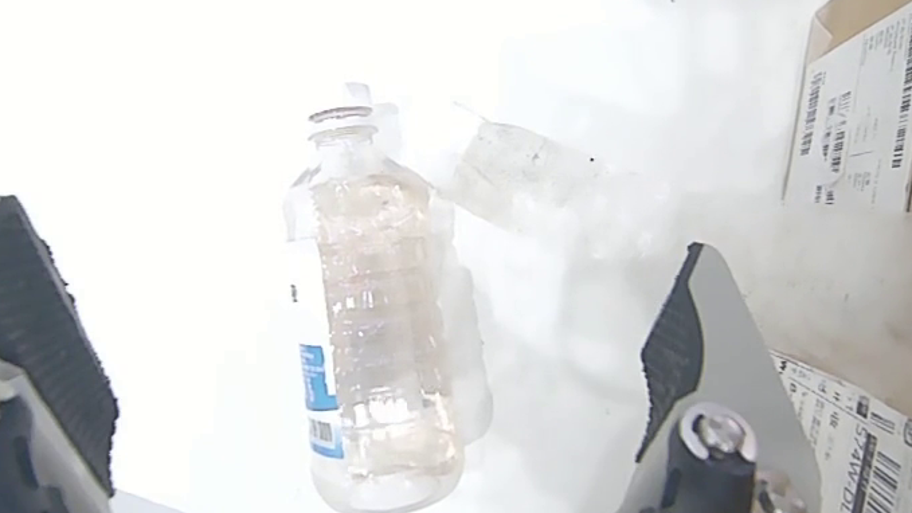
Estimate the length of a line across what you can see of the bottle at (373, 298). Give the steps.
Real size ≈ 6.6 cm
Edges: (293, 308), (437, 291)
Apparent size = √((437 − 293)² + (308 − 291)²) = 145 px
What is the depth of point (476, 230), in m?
0.306
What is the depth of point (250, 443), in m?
0.339
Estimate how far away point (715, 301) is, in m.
0.114
